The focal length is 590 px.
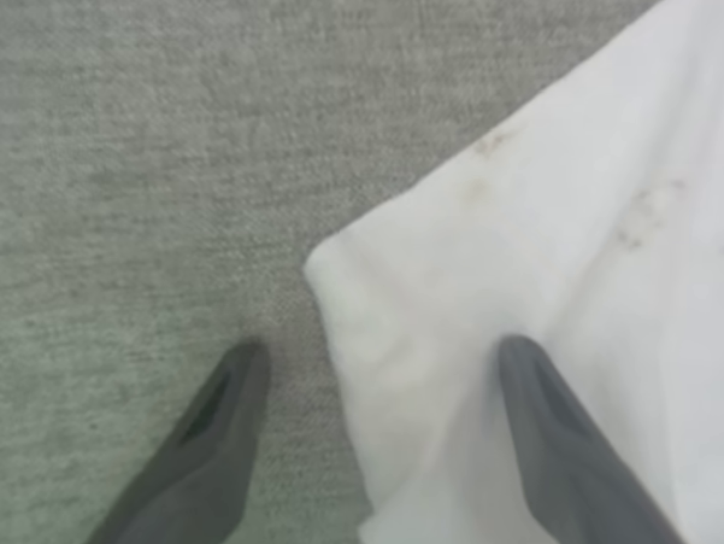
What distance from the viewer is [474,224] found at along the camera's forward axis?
0.315 ft

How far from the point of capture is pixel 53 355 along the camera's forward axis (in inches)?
3.67

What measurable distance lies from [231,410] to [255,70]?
5.2 cm

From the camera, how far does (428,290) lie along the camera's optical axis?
97 millimetres

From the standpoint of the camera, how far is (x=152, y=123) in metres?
0.093

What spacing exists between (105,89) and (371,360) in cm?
5.8

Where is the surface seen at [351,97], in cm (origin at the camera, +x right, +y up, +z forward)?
(-0.2, 2.8, 9.5)

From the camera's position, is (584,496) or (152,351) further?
(152,351)

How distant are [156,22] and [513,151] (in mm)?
59

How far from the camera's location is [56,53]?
93 mm

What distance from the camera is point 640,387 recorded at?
10.1 cm

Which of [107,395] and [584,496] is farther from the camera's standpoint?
[107,395]

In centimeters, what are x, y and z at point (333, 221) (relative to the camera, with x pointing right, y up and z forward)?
(-0.5, 0.8, 9.5)

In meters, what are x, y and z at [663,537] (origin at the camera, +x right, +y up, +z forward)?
(0.034, -0.030, 0.061)

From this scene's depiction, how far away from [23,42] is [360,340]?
67 mm

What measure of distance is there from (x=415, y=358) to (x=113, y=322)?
0.048 meters

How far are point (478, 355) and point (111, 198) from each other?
64 millimetres

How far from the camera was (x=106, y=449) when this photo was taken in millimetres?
94

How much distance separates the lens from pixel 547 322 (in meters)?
0.101

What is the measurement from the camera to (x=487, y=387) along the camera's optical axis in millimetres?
100

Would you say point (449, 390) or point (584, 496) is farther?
point (449, 390)
